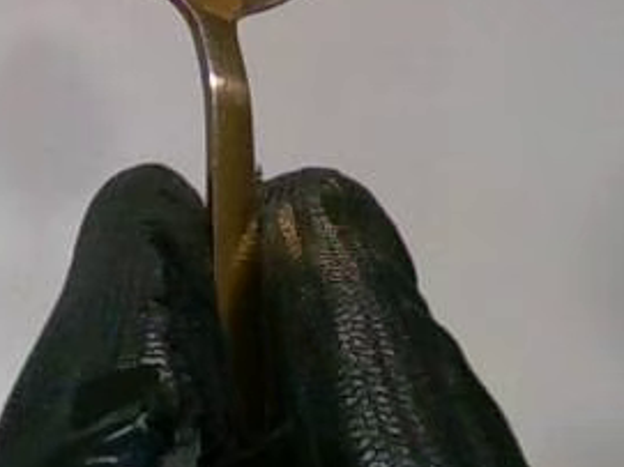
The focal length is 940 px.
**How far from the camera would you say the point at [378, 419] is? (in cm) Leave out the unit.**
6.4

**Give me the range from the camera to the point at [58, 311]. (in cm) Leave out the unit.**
7.2

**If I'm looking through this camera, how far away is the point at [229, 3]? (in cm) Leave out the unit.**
11.8

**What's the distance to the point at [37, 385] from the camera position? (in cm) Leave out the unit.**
6.6

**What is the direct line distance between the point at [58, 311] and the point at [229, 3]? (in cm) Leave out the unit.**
5.9

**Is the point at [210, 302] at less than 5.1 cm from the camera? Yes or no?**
No.

